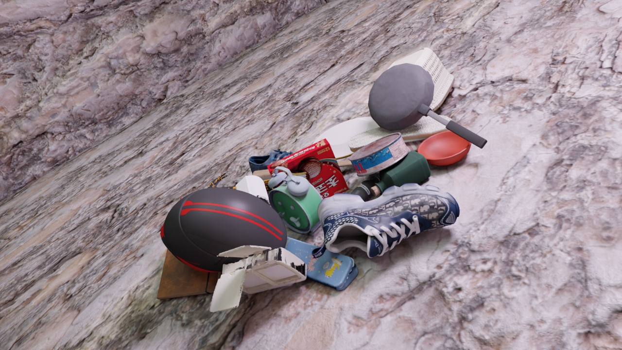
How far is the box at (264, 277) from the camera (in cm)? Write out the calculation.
Opposite edges: (210, 303), (307, 265)
Physical size across the line of sight: about 18.8 cm
Size in the image = sqrt((307 - 210)^2 + (303 - 265)^2) = 104 px
Focal length: about 450 px
Distance = focal length * physical size / size in the image = 450 * 18.8 / 104 = 81.3 cm
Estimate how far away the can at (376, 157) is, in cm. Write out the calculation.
Opposite edges: (354, 167), (404, 142)
Physical size across the line of sight: about 12.9 cm
Size in the image = sqrt((404 - 354)^2 + (167 - 142)^2) = 56 px
Distance = focal length * physical size / size in the image = 450 * 12.9 / 56 = 103.7 cm
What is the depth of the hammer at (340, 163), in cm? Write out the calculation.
Opposite edges: (253, 175), (351, 163)
Physical size across the line of sight: about 25.5 cm
Size in the image = sqrt((351 - 253)^2 + (175 - 163)^2) = 99 px
Distance = focal length * physical size / size in the image = 450 * 25.5 / 99 = 115.9 cm
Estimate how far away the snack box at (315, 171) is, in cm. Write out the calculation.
Opposite edges: (269, 171), (329, 143)
Physical size across the line of sight: about 15.9 cm
Size in the image = sqrt((329 - 269)^2 + (171 - 143)^2) = 66 px
Distance = focal length * physical size / size in the image = 450 * 15.9 / 66 = 108.4 cm
